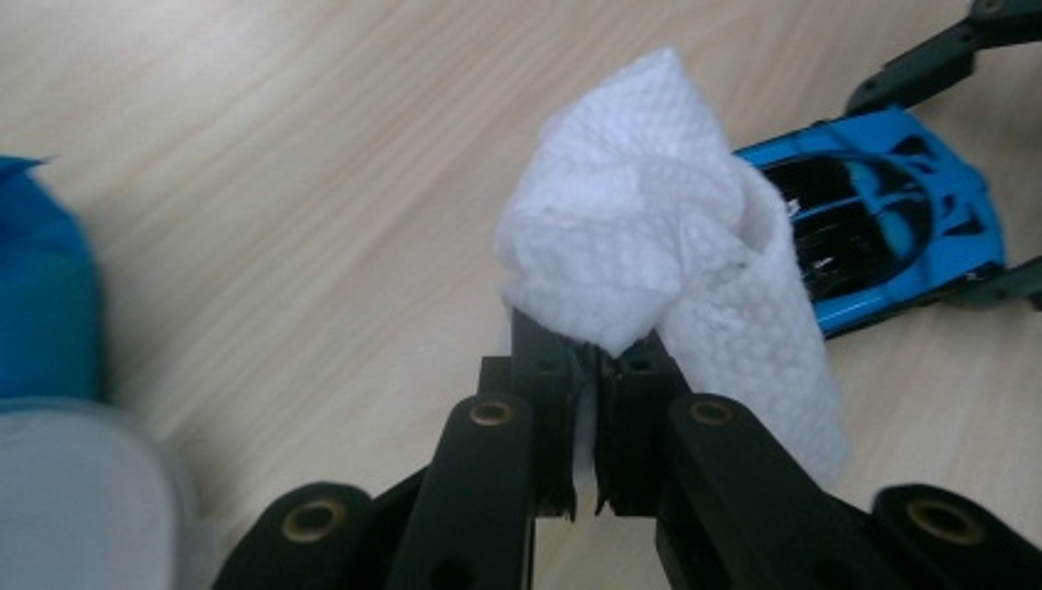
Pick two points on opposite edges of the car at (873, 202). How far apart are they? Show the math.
Physical span ≈ 6.3 cm
Edge pixels: (844, 120), (911, 305)
Apparent span = √((911 − 844)² + (305 − 120)²) = 197 px
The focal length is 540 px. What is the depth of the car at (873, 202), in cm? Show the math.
Distance from the camera = focal length × physical span / apparent span = 540 × 6.3 / 197 = 17.3 cm
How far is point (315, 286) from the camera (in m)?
0.17
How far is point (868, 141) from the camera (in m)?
0.17
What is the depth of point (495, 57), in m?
0.20
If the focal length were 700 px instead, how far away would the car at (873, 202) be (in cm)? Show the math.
Distance from the camera = focal length × physical span / apparent span = 700 × 6.3 / 197 = 22.4 cm
